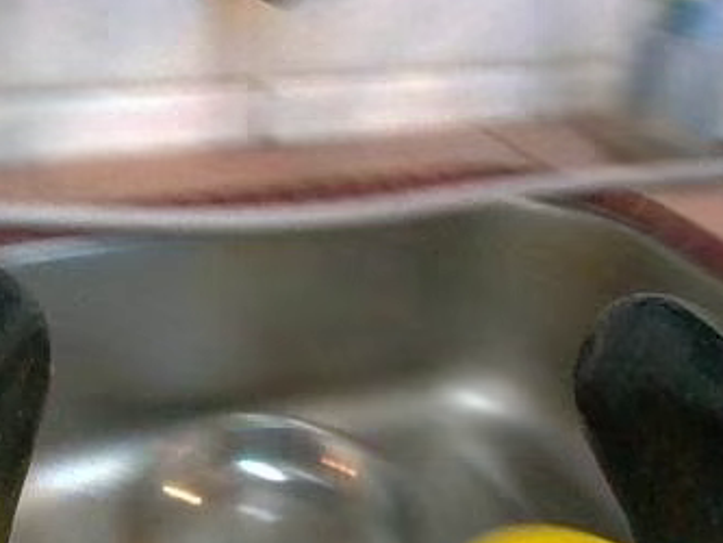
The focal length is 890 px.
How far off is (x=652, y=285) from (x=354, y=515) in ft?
0.65

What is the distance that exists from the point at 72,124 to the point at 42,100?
0.02 metres

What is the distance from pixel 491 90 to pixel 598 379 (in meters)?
0.50

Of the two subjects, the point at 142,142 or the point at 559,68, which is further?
the point at 559,68

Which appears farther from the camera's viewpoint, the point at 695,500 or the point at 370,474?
the point at 370,474

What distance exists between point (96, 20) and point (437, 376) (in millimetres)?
282

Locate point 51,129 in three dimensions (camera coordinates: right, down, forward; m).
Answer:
(-0.169, -0.077, 0.460)

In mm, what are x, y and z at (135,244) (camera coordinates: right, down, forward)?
(-110, -13, 413)

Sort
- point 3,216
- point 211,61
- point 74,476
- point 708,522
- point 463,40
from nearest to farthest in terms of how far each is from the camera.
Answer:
point 708,522, point 3,216, point 74,476, point 211,61, point 463,40

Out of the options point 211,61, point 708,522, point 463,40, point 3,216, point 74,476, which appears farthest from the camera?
point 463,40

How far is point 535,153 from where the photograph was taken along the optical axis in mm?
548

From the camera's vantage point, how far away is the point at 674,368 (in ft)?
0.29

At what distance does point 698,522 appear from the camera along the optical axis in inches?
3.31

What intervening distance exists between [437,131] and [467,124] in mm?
25

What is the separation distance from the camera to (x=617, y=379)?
0.327 ft

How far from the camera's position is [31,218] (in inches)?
15.64

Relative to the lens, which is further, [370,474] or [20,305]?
[370,474]

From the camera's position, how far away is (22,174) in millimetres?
446

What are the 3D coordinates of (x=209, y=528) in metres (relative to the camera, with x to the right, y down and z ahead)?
(-0.079, 0.133, 0.440)

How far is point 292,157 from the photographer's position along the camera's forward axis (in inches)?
19.93

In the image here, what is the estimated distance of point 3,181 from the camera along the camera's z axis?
436mm

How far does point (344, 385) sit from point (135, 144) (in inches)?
7.23

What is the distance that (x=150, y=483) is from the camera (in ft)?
1.47
